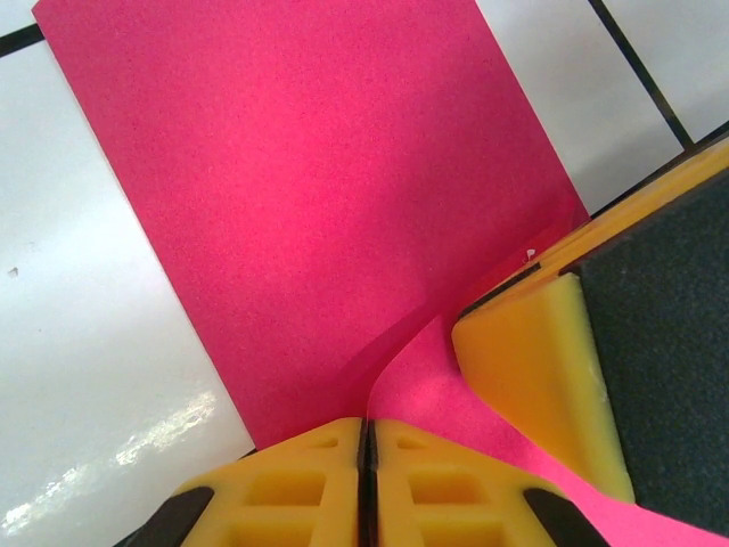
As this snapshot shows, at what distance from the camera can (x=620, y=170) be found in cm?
11.6

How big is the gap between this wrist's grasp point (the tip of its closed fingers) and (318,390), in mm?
15

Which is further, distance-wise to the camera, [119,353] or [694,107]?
[694,107]

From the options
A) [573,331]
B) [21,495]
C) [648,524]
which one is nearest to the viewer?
[573,331]

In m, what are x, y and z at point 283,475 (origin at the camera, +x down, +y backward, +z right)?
(0.031, -0.069, -0.012)

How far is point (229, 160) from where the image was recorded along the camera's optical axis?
98 millimetres

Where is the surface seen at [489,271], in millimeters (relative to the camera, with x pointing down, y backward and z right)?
(-1, -106, 30)

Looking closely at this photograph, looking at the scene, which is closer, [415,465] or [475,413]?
[415,465]

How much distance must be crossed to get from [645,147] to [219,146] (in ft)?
0.356

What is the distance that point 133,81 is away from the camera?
96mm

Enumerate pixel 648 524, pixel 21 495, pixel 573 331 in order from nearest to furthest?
pixel 573 331 < pixel 21 495 < pixel 648 524

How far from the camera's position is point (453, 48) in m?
0.111

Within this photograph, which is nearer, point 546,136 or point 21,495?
point 21,495

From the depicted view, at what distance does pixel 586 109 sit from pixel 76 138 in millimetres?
121

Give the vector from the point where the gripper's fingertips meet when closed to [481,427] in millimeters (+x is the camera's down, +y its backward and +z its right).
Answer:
(0, -7, 25)

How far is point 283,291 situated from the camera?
9.7cm

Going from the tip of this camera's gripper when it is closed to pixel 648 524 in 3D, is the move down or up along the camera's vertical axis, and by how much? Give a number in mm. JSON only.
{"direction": "down", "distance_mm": 24}

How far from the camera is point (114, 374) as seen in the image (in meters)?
0.089

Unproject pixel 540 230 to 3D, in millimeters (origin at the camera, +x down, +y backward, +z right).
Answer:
(-11, -109, 43)

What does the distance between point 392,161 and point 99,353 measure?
0.244ft

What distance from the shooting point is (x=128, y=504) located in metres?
0.086

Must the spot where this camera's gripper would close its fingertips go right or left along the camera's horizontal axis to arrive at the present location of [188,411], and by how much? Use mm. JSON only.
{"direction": "left", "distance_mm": 36}

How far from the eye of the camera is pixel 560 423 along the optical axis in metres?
0.070

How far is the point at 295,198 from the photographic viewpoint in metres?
0.099

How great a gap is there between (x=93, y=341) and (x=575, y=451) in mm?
90

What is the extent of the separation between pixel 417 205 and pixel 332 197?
2.0 cm
